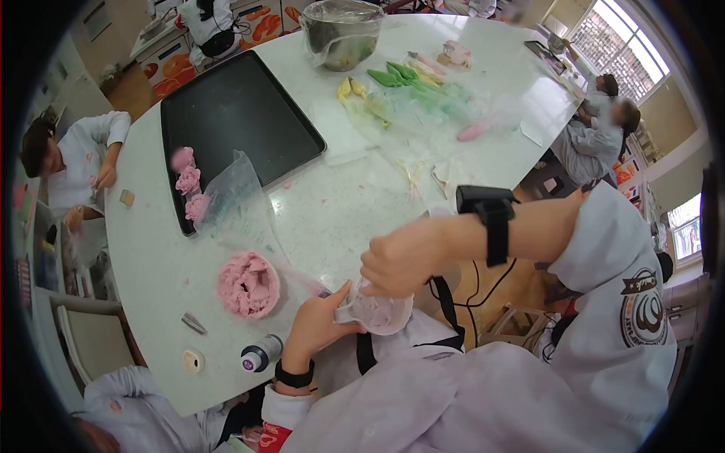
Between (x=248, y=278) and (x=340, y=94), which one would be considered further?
(x=340, y=94)

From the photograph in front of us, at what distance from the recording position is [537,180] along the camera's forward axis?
150.9 centimetres

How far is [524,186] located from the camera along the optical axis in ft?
5.49

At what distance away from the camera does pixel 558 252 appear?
0.15 meters

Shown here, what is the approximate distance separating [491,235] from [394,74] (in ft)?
2.10

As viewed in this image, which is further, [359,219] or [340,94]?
[340,94]

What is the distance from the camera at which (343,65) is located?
0.60 m

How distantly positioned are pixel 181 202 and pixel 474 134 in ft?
2.59

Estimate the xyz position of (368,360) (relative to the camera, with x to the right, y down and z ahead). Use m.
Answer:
(0.006, 0.241, 0.351)

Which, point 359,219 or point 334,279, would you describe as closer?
point 334,279

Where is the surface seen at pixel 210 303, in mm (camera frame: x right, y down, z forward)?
(-326, 173, 387)

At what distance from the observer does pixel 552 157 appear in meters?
1.33

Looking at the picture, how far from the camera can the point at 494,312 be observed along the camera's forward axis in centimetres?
130.3

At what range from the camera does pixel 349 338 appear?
45.7 centimetres

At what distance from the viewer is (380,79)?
24.04 inches

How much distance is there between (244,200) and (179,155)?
28.3cm

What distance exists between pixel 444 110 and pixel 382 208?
36.0cm

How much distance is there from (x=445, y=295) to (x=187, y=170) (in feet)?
2.29

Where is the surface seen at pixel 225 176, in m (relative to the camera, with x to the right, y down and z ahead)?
(-0.263, -0.082, 0.373)

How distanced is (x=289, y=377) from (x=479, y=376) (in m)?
0.25

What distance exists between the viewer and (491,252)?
19.8cm

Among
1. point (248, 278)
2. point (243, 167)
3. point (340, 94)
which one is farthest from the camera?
point (340, 94)

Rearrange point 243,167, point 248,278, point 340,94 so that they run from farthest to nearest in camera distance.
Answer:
point 340,94
point 243,167
point 248,278
